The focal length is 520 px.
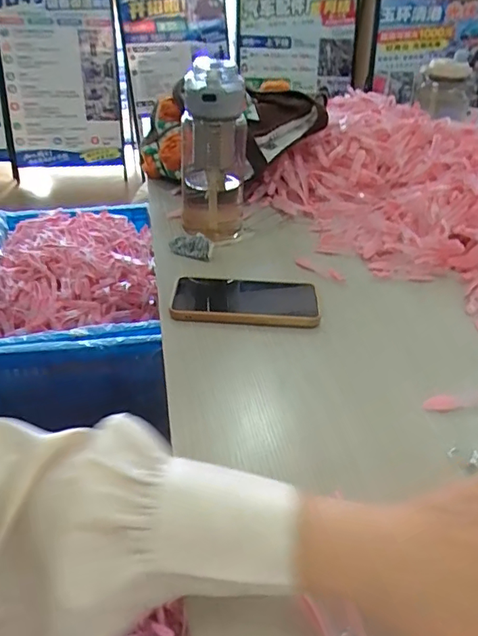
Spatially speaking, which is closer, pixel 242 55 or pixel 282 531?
pixel 282 531

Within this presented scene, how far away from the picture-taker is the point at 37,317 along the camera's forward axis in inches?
43.97

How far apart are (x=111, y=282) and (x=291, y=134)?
0.579 m

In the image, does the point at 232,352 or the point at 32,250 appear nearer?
the point at 232,352

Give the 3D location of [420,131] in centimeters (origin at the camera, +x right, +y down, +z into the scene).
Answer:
(30.0, -30.9, 86.8)

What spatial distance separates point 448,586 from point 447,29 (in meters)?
2.730

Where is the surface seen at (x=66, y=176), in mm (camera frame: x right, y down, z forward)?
(-919, -754, 2748)

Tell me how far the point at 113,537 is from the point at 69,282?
0.978 metres

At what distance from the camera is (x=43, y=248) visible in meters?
1.249

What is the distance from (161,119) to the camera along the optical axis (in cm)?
82.3

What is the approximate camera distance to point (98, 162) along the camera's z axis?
9.060 feet

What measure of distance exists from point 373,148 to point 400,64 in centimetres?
189.0

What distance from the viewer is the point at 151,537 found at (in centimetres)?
26.2

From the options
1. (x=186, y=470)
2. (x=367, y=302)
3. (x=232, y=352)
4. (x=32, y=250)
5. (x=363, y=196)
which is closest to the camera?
(x=186, y=470)

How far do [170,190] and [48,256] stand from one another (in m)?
0.543

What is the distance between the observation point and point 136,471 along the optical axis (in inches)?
10.82

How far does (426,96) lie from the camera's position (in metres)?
1.197

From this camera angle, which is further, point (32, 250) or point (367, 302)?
point (32, 250)

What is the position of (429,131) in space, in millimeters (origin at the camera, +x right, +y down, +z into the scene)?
(307, -300, 842)

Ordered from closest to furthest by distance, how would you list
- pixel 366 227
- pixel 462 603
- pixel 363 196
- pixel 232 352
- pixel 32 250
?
pixel 462 603
pixel 232 352
pixel 366 227
pixel 363 196
pixel 32 250

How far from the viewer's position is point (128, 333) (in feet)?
3.440

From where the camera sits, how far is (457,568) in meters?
0.240

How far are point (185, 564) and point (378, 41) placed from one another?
261.6 cm
